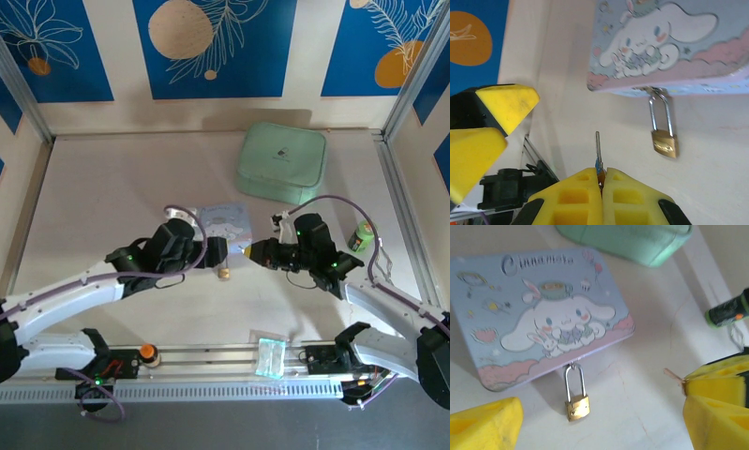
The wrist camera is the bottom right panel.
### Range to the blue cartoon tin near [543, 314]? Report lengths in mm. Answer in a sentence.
Looking through the camera, the blue cartoon tin near [543, 314] is about 185 mm away.

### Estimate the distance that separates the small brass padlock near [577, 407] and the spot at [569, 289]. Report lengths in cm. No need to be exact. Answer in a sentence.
The spot at [569, 289] lies at a distance from the small brass padlock near [577, 407] of about 14 cm.

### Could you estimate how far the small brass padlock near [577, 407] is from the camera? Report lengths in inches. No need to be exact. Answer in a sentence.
Looking through the camera, the small brass padlock near [577, 407] is about 9 in away.

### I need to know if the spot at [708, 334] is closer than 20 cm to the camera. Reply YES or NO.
NO

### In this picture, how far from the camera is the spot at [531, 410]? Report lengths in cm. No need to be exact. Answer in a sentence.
From where the picture was taken, the spot at [531, 410] is about 22 cm away.

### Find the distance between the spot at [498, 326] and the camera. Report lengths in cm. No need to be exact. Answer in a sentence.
The depth of the spot at [498, 326] is 16 cm.

